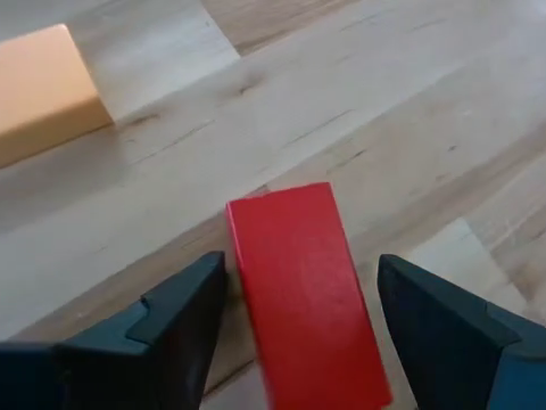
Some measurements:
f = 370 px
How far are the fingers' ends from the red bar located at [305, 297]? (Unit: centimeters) The fingertips are 1.8 centimeters from the red bar located at [305, 297].
